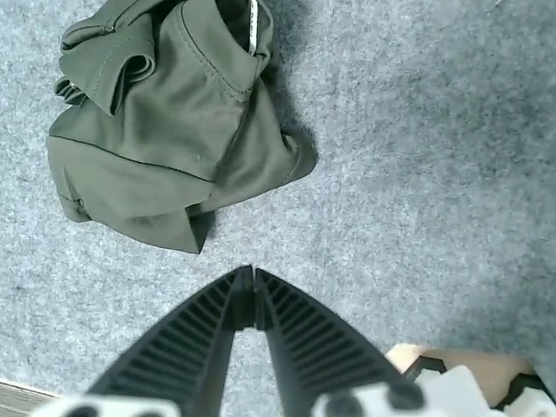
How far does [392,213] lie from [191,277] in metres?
0.136

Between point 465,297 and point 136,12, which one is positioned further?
point 465,297

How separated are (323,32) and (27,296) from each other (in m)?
0.277

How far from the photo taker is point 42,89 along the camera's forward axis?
274 mm

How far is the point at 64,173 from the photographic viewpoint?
24.6 cm

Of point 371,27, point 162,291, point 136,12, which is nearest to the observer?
point 136,12

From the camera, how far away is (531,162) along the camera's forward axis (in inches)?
8.49

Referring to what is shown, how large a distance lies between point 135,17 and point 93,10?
0.078m

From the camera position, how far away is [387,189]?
0.233m

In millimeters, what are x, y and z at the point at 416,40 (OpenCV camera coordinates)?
(76, -92, 220)

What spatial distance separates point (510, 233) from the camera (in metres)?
0.222

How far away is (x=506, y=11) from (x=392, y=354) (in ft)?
0.662

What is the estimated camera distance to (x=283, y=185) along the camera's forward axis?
0.237m

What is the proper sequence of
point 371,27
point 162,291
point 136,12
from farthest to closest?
point 162,291 > point 371,27 > point 136,12

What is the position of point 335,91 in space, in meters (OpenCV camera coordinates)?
(0.034, -0.068, 0.232)

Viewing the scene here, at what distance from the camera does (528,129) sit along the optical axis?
214 mm

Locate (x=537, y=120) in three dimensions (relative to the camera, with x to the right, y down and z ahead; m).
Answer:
(0.138, -0.046, 0.213)

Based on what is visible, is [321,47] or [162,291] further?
[162,291]

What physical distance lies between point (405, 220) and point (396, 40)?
0.101m

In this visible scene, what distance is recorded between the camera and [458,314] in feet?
0.758

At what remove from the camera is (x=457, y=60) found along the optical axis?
0.217 meters

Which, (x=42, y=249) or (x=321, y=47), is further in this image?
(x=42, y=249)

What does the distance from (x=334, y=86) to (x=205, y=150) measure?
0.277 feet
